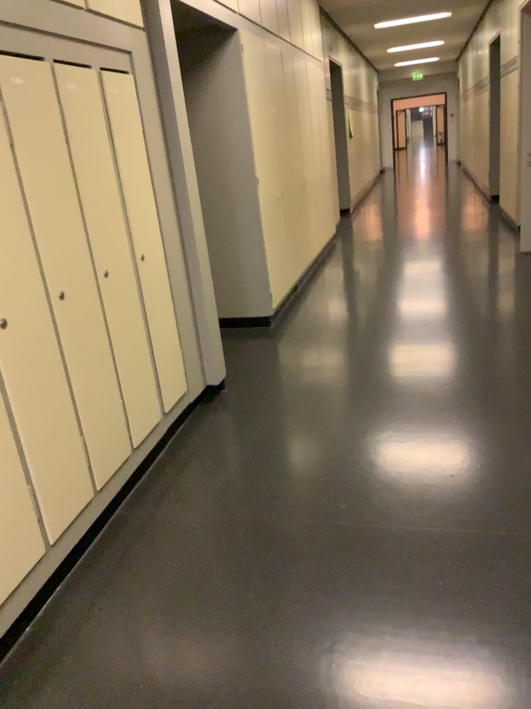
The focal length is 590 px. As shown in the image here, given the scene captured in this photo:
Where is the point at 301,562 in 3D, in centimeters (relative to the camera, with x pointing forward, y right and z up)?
(206, 13, -75)

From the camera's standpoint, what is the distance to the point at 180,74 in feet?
14.0

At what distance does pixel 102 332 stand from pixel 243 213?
7.74 feet

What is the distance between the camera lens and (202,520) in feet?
7.75

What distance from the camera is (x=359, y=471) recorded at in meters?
2.58

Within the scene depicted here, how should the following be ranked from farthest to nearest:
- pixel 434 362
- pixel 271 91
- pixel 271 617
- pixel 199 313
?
pixel 271 91 > pixel 434 362 > pixel 199 313 > pixel 271 617

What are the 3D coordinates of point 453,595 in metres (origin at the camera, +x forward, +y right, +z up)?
(1.84, 0.59, -0.77)

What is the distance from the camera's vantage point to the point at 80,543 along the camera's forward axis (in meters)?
2.29

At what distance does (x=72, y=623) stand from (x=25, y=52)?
74.2 inches

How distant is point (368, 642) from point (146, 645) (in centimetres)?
66

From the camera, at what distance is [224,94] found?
13.9ft

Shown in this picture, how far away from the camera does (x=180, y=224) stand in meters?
3.10

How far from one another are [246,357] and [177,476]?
4.98ft

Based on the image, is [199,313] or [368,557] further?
[199,313]

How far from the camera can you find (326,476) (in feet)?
8.43

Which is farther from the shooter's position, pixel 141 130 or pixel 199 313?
pixel 199 313

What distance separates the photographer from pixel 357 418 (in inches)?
120

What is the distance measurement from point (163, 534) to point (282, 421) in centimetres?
102

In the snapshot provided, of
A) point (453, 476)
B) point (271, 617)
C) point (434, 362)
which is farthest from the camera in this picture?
point (434, 362)

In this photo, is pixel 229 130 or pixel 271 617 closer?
pixel 271 617

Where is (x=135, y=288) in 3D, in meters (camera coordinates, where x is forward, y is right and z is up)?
(2.65, -0.58, 0.26)

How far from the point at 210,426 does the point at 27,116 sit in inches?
69.2

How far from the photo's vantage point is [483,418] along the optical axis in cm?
286
